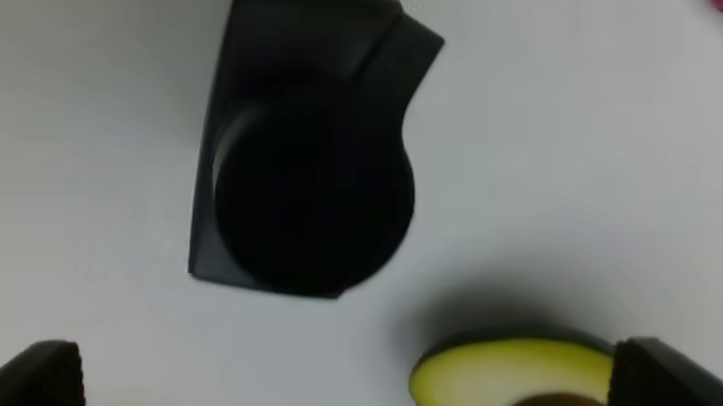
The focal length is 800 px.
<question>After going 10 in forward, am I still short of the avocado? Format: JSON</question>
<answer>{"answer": false}</answer>
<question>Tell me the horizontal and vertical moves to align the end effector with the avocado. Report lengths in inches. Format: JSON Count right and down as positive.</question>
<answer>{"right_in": 2.5, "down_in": 4.3}</answer>
